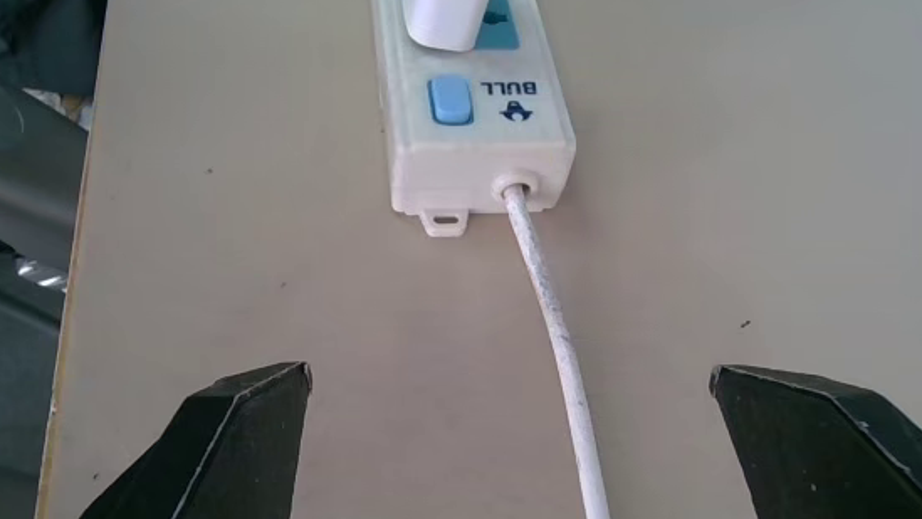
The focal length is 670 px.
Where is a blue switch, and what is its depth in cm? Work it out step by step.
Location: (450, 99)
Endpoints: (429, 99), (471, 99)
Size in the image = 471 - 429 = 42 px
Physical size: about 1.3 cm
Distance = focal length * physical size / size in the image = 670 * 1.3 / 42 = 20.7 cm
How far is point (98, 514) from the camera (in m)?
0.061
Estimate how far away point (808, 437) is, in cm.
7.8
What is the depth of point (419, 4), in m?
0.205
